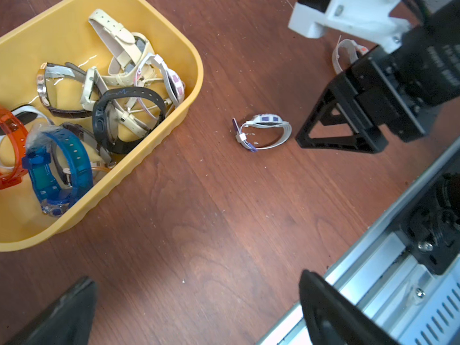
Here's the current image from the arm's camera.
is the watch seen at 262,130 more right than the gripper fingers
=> Yes
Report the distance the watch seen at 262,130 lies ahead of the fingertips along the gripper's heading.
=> Projected onto the approach axis, the distance from the fingertips to the watch seen at 262,130 comes to 0.201 meters.
